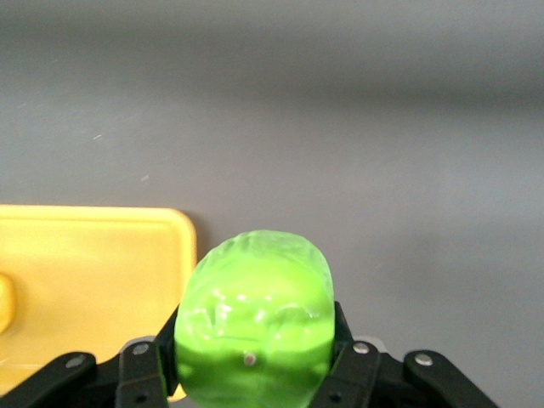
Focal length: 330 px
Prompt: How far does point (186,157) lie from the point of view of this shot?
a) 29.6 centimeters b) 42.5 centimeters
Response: b

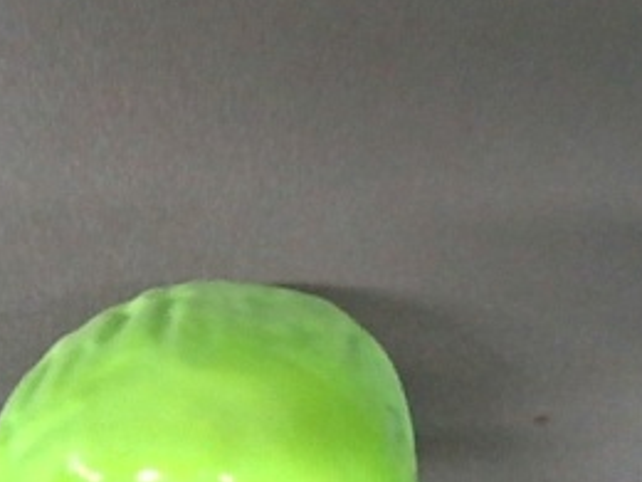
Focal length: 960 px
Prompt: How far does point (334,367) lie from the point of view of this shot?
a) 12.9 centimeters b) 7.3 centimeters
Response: a

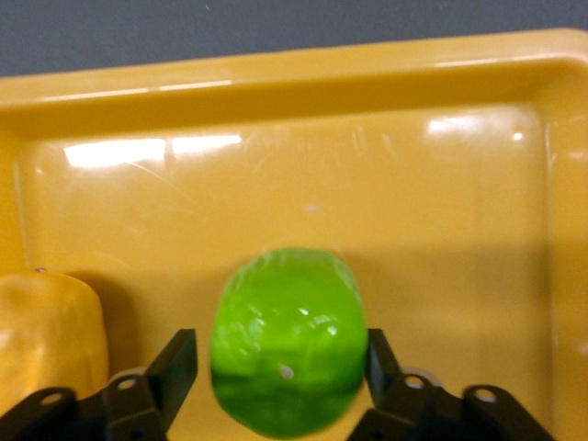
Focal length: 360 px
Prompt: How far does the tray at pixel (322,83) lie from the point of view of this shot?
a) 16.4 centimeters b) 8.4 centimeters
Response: a

